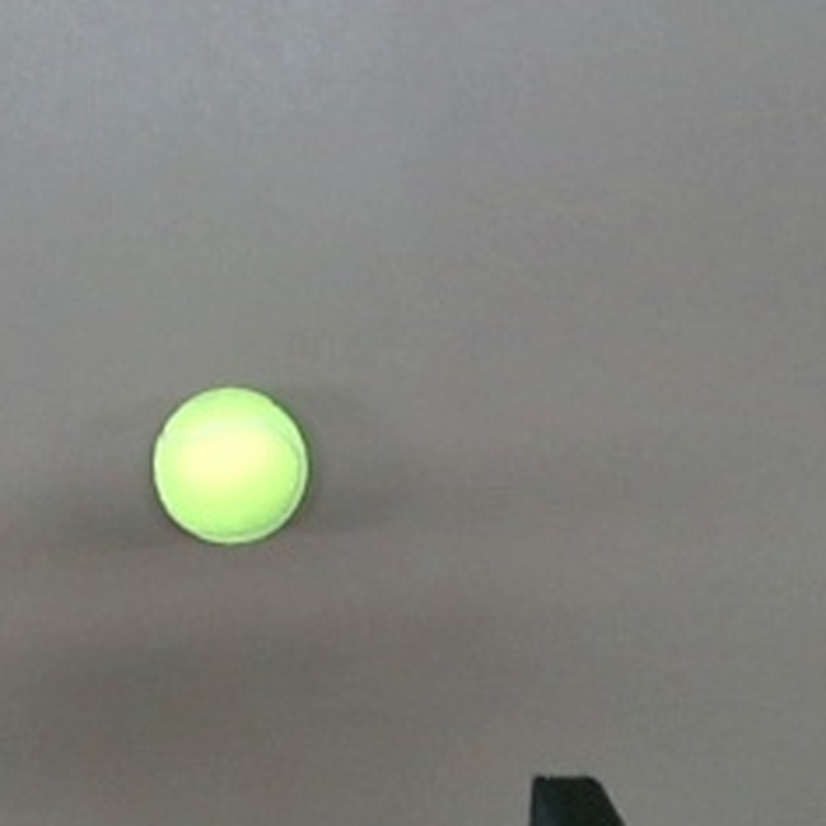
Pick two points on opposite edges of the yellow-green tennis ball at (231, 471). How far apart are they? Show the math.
Physical size ≈ 6.3 cm
Opposite edges: (231, 390), (231, 544)
Size in the image = 544 − 390 = 154 px
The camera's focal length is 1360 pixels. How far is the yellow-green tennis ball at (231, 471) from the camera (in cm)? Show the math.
Distance from the camera = focal length × physical size / size in the image = 1360 × 6.3 / 154 = 55.6 cm
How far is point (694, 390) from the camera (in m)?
0.577
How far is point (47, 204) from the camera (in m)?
0.575
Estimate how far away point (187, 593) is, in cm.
59.1
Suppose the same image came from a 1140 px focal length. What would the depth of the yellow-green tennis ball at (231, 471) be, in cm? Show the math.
Distance from the camera = focal length × physical size / size in the image = 1140 × 6.3 / 154 = 46.6 cm
